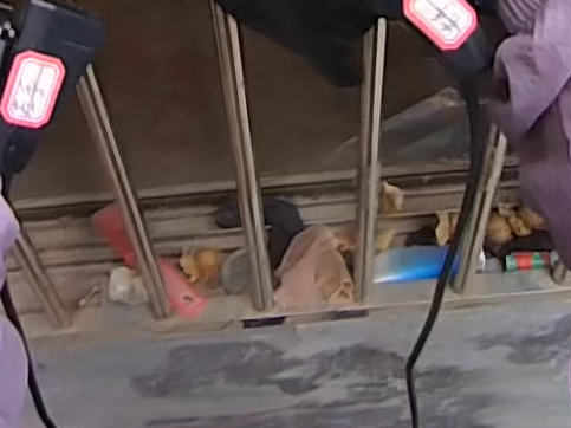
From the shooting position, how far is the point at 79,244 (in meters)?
0.87

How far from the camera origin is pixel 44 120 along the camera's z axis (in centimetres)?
27.2

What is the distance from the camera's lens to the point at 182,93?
0.78 m

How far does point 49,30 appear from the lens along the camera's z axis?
0.841 ft

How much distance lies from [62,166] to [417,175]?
435 millimetres

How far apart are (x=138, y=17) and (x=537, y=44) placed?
57.0 cm

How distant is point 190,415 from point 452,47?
2.575ft

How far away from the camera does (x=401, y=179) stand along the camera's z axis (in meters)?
0.88

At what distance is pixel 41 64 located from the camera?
0.26 metres

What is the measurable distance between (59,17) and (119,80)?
517 millimetres

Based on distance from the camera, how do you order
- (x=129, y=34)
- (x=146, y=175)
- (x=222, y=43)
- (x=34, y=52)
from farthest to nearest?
(x=146, y=175), (x=129, y=34), (x=222, y=43), (x=34, y=52)

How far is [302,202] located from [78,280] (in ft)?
0.96

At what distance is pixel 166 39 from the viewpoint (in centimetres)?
74.9

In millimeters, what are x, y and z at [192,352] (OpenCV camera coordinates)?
(-111, 165, 823)

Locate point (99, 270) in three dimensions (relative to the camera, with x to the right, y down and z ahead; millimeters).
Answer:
(-234, 71, 878)

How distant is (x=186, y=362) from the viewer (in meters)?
0.83

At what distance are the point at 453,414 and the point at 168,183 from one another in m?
0.53

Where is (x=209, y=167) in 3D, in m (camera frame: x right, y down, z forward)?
(-0.090, -0.056, 0.825)

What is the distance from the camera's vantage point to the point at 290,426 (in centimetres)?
97.0

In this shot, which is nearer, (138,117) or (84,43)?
(84,43)

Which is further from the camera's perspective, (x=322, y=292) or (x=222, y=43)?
(x=322, y=292)

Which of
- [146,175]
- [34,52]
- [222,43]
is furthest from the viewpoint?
[146,175]
